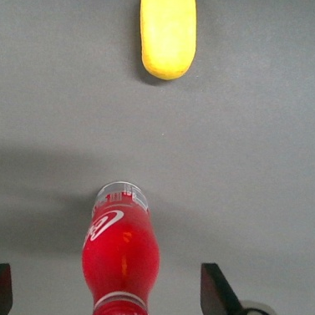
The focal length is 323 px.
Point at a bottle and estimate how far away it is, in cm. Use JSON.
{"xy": [120, 280], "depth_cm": 16.4}
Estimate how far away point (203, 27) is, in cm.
29.1
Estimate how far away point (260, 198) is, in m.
0.323
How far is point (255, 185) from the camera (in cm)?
32.0
